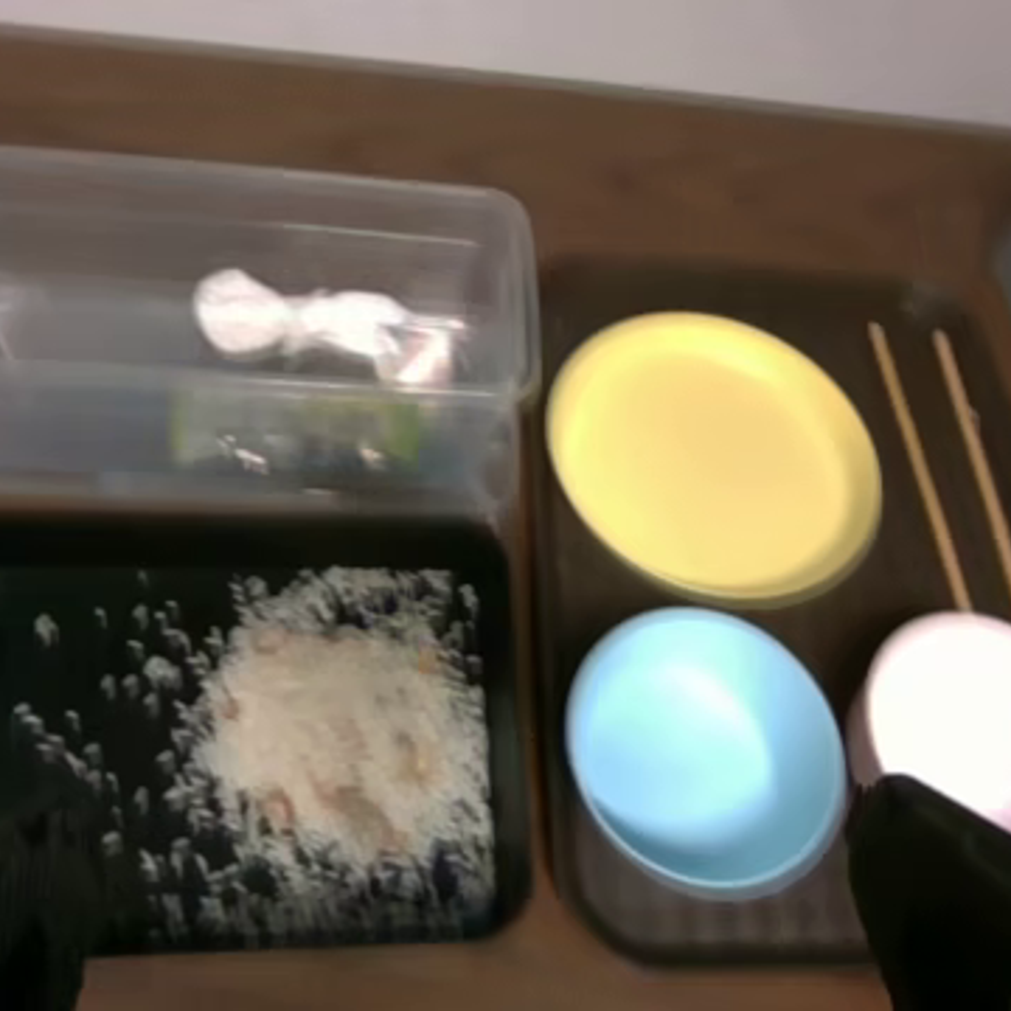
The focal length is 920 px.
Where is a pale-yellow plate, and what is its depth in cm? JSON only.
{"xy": [717, 464], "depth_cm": 51.2}
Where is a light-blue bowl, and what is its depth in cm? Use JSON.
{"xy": [703, 745], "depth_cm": 42.3}
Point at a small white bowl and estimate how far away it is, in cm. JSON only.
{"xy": [978, 714], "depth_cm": 44.0}
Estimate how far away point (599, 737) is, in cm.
41.4
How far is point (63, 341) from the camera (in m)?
0.501
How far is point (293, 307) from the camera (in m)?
0.500
